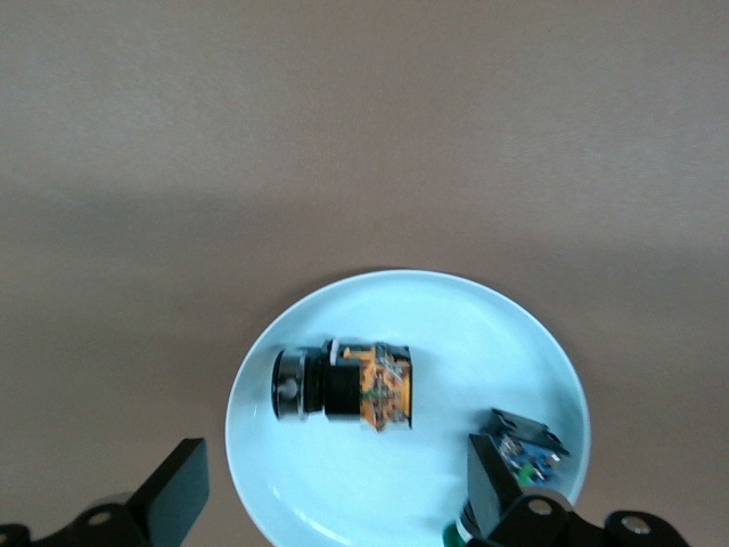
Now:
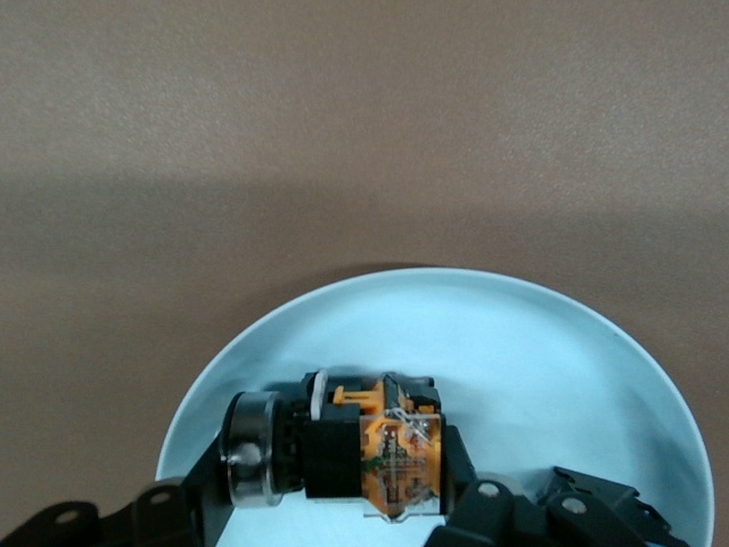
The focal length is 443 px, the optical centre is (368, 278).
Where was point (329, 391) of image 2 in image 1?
[341, 350]
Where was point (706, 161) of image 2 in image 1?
[592, 209]
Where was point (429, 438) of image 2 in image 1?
[403, 378]
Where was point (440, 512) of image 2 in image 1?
[408, 426]
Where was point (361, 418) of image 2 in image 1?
[360, 365]
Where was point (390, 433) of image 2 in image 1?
[378, 375]
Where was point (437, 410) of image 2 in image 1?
[408, 362]
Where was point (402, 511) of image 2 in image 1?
[384, 424]
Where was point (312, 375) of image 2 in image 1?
[330, 340]
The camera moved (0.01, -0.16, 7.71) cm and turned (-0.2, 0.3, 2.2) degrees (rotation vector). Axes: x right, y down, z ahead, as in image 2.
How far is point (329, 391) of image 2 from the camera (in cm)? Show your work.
Match in image 1: (341, 350)
Lens distortion: small
Corrected for the turn = (341, 350) rotated by (0.2, -0.3, -2.2) degrees = (341, 349)
Parallax in y = 349 − 391 = -42 px
Pixels from centre = 349 − 278 = 71 px
Depth = (focal length × move down − pixels from centre × move ahead) / parallax = (443 × (-0.16) − 71 × 7.71) / (-42) = (-70.88 − 547.41) / (-42) = -618.29 / (-42) = 14.7 cm
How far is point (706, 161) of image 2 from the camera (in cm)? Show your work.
Match in image 1: (592, 209)
Lens distortion: small
Corrected for the turn = (592, 209) rotated by (0.2, -0.3, -2.2) degrees = (586, 199)
Parallax in x = 586 − 706 = -120 px
Pixels from centre = 586 − 368 = 218 px
Depth = (focal length × move right − pixels from centre × move ahead) / parallax = (443 × 0.01 − 218 × 7.71) / (-120) = (4.43 − 1680.78) / (-120) = -1676.35 / (-120) = 14.0 cm
